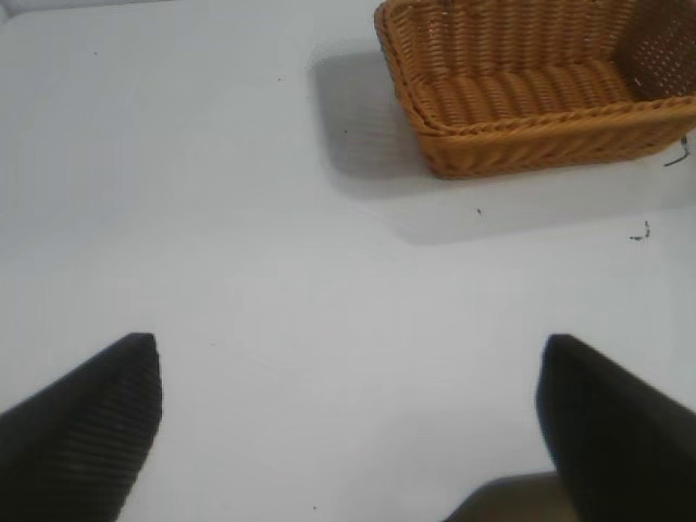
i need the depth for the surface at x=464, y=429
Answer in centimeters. 33.0 cm
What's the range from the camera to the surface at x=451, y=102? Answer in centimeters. 49.3 cm
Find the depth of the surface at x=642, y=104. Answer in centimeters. 38.4 cm
